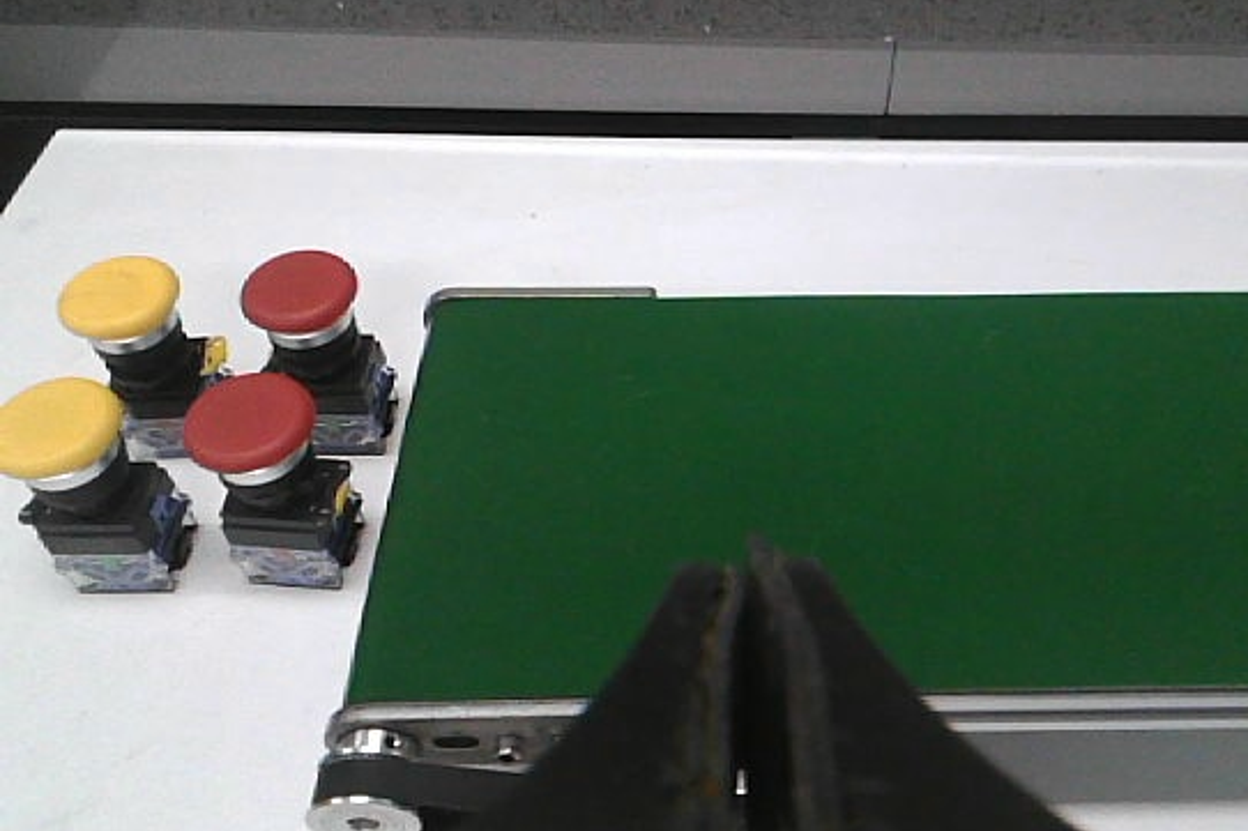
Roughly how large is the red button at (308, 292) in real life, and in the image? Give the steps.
Real span: about 3.7 cm
Endpoints: (242, 292), (355, 292)
Span in the image = 355 - 242 = 113 px
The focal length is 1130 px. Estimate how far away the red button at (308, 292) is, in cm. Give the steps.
Distance = focal length * real span / span in the image = 1130 * 3.7 / 113 = 37.0 cm
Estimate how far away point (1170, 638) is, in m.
0.30
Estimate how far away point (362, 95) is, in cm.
56.1
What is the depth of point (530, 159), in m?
0.55
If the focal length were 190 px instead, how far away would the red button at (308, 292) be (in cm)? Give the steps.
Distance = focal length * real span / span in the image = 190 * 3.7 / 113 = 6.2 cm
